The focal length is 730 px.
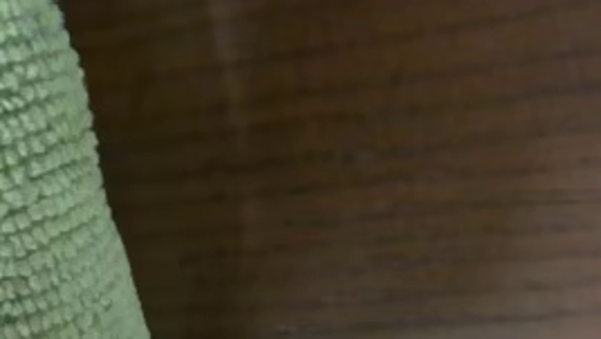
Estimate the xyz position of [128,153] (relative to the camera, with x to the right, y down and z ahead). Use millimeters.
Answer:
(-20, -2, 85)

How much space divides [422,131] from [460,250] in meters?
0.015

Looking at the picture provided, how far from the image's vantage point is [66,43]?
7.6cm

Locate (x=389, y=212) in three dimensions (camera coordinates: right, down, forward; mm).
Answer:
(10, 5, 87)

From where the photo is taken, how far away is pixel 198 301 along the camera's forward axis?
3.59 inches

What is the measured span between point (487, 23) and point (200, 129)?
0.104 feet

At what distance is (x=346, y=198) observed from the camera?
86 mm

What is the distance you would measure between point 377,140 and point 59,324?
4.0cm

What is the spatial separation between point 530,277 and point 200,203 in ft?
0.128

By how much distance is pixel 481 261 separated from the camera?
0.290ft

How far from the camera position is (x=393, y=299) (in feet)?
0.296

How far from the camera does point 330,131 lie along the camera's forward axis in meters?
0.084

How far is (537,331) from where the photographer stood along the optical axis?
0.091 m

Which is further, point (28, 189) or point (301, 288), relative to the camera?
point (301, 288)

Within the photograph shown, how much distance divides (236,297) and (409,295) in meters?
0.021

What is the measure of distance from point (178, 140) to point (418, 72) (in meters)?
0.027

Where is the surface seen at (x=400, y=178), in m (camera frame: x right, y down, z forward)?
(0.011, 0.001, 0.085)

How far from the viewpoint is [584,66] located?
8.1 centimetres

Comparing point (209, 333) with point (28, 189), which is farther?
point (209, 333)

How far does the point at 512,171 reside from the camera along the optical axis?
85 millimetres
